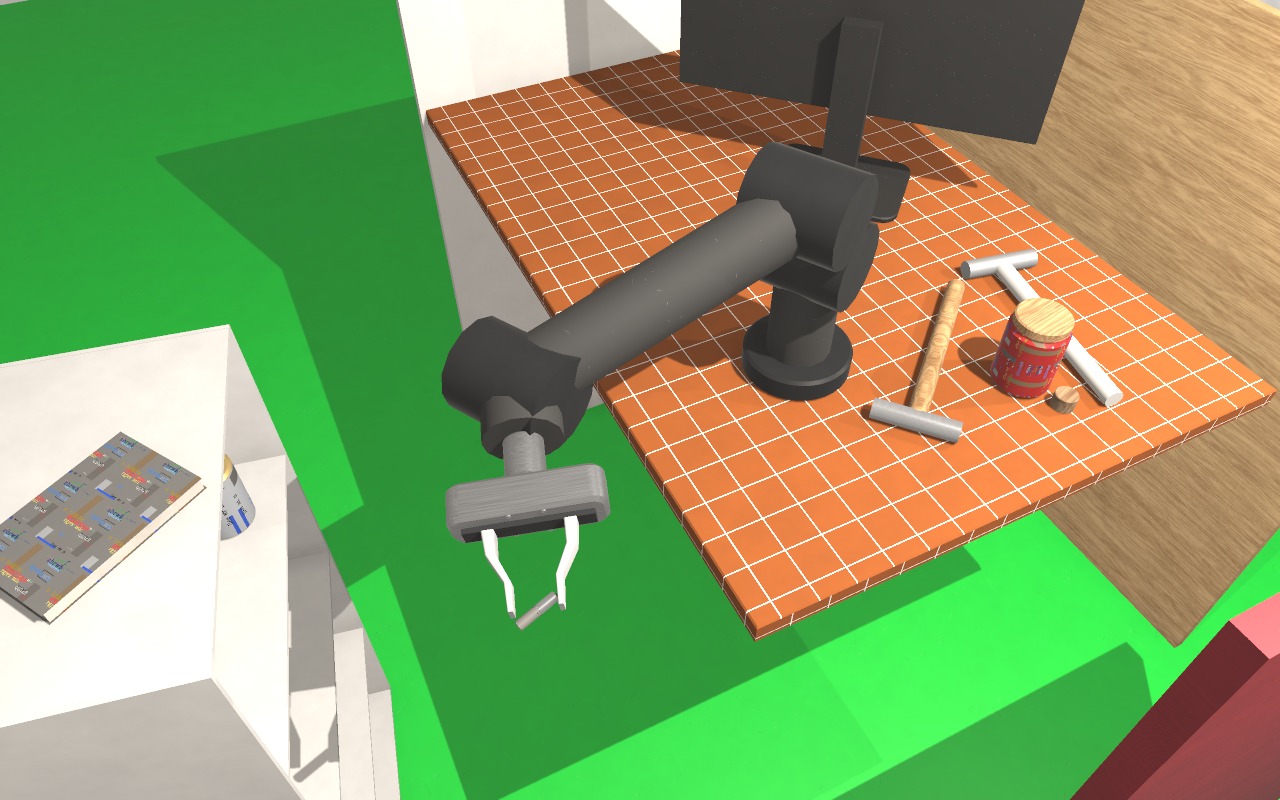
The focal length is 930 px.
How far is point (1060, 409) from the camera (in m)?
1.176
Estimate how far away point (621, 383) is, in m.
1.223
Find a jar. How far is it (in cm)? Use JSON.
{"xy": [1032, 347], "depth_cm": 113.3}
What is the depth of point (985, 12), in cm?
126.6
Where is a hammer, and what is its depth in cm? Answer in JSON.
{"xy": [1023, 291], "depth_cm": 130.9}
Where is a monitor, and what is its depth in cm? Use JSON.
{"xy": [886, 66], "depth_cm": 136.6}
